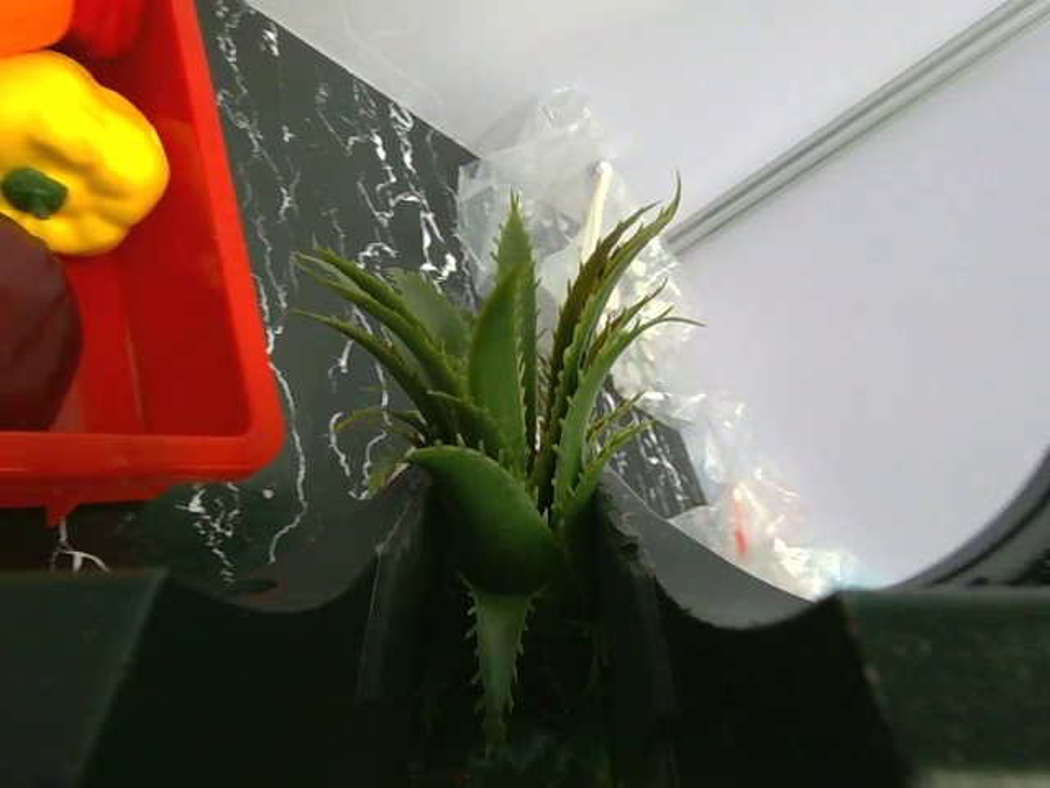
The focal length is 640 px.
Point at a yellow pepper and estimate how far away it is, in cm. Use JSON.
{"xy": [74, 148], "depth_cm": 24.8}
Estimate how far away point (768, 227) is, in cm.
81.9
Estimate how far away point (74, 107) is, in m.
0.25
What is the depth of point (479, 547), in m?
0.11
